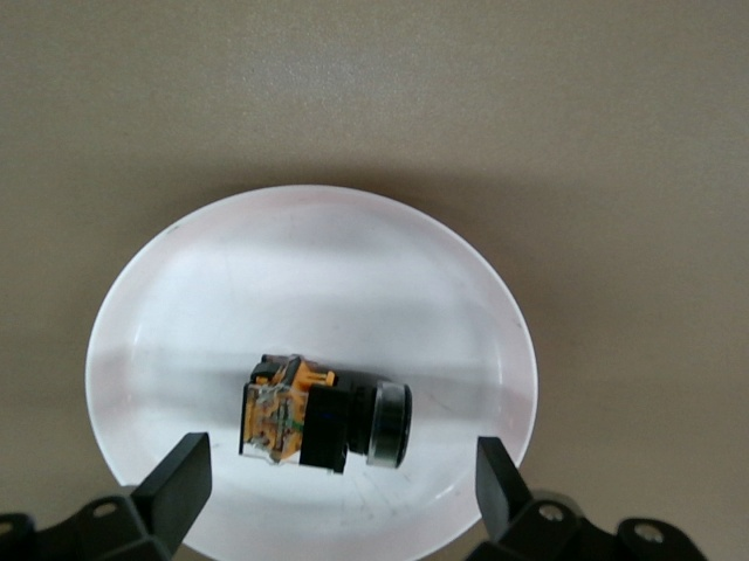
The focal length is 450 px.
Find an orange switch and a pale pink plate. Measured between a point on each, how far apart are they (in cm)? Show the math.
Orange switch: pixel (321, 413), depth ≈ 17.7 cm
Pale pink plate: pixel (311, 268), depth ≈ 18.7 cm
Gap across the image ≈ 5.7 cm
Depth gap = 18.7 − 17.7 = 1.0 cm
Total distance = √(gap across the image² + depth gap²) = √(5.7² + 1.0²) = 5.8 cm
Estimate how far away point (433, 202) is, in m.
0.183
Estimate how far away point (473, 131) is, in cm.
17.5
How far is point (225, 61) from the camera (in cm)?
16.6
